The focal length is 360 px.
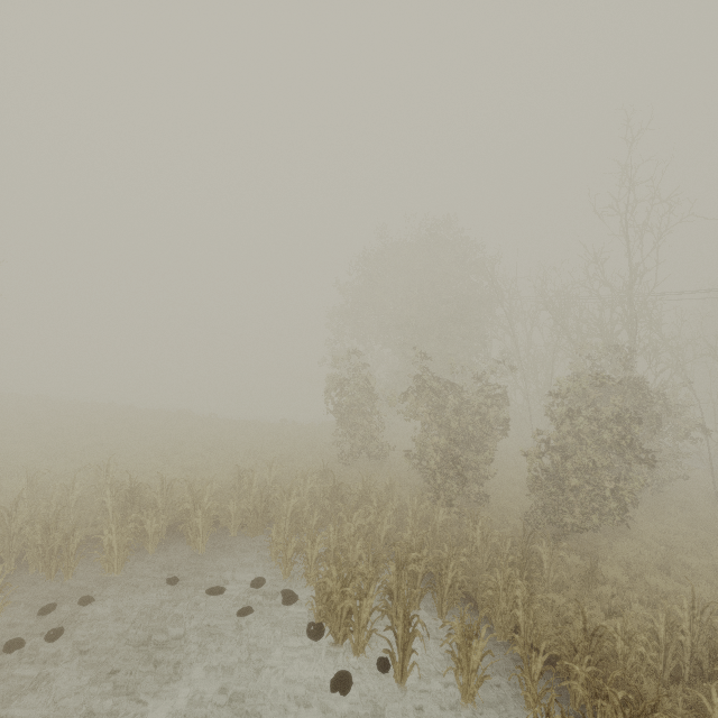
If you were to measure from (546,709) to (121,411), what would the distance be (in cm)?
2739

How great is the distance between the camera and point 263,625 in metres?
8.19

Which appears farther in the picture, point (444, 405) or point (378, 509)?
point (444, 405)

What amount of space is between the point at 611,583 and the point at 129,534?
13.3m

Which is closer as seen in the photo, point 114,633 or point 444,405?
point 114,633

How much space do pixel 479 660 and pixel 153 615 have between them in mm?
7079

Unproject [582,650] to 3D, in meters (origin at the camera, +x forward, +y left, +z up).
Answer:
(6.50, -4.05, -5.27)

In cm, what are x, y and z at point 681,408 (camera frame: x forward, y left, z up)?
(1675, -1505, -233)

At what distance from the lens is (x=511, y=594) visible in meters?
7.94

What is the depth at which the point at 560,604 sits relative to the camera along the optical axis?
8797 millimetres

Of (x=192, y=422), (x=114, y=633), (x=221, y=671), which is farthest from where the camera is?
(x=192, y=422)

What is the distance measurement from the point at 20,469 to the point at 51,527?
827cm

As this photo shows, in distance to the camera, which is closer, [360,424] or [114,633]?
[114,633]

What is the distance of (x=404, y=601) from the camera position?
6.80 meters

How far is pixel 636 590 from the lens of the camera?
9727mm

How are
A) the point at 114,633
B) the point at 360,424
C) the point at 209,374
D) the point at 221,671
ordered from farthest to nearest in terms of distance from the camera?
the point at 209,374, the point at 360,424, the point at 114,633, the point at 221,671

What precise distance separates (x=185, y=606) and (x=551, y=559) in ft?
31.0

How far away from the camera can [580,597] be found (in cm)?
928

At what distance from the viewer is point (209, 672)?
22.9 feet

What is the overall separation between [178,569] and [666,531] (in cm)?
1724
